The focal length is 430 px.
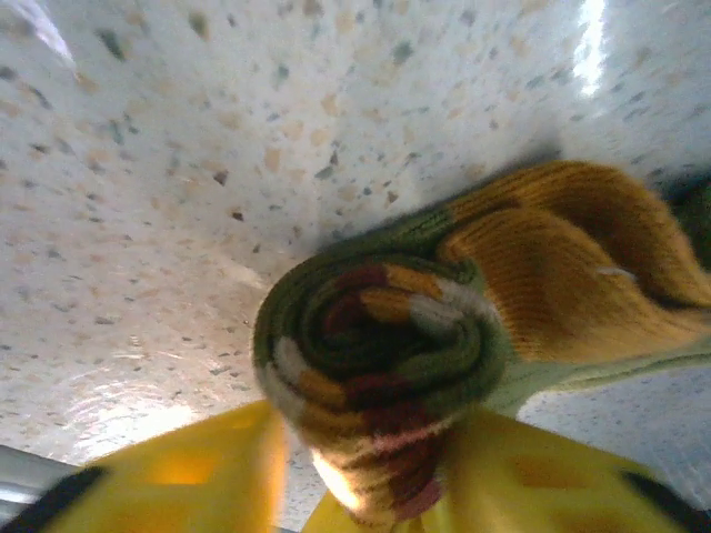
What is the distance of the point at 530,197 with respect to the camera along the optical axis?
0.269 ft

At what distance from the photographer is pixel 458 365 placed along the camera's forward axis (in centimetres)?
7.2

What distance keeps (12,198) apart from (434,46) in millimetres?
67

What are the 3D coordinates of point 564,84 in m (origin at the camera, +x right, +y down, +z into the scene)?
(0.033, -0.029, 0.068)

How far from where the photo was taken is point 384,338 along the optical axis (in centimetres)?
7.9

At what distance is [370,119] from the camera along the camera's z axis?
0.07m

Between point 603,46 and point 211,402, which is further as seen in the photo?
point 211,402

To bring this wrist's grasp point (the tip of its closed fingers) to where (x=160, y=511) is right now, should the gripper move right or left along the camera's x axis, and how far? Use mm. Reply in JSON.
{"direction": "left", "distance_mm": 28}

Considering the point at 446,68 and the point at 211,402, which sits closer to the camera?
the point at 446,68

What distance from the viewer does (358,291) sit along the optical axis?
0.260 ft

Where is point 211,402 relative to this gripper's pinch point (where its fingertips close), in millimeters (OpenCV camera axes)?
(-43, 5, 31)

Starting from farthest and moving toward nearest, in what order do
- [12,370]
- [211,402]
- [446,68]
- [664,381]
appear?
[664,381], [211,402], [12,370], [446,68]

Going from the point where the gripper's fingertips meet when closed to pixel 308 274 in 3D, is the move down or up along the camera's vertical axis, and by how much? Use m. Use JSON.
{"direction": "up", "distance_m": 0.033}

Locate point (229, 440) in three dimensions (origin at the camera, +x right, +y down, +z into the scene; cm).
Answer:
(-2.1, 2.9, 7.2)

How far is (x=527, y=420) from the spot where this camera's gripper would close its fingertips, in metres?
0.12

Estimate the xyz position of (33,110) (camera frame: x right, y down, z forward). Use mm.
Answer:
(-43, -21, 57)

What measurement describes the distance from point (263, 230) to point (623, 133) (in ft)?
0.22

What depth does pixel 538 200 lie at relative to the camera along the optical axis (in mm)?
83

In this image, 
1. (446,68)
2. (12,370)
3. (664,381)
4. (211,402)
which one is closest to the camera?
(446,68)

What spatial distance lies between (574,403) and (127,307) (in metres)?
0.17

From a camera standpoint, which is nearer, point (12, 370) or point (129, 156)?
point (129, 156)

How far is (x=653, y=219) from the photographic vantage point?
7.9 cm

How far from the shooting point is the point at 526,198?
0.269 feet

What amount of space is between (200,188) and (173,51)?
22mm

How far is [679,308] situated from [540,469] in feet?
0.14

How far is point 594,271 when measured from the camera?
0.08 meters

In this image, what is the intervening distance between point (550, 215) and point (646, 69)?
0.090 feet
